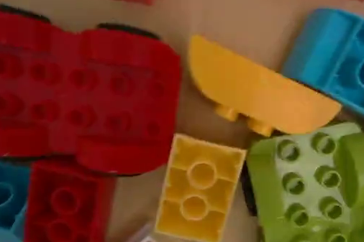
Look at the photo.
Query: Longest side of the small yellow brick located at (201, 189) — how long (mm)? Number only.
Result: 47
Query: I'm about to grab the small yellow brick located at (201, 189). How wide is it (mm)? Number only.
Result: 32
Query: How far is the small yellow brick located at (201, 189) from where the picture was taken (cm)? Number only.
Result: 12.7
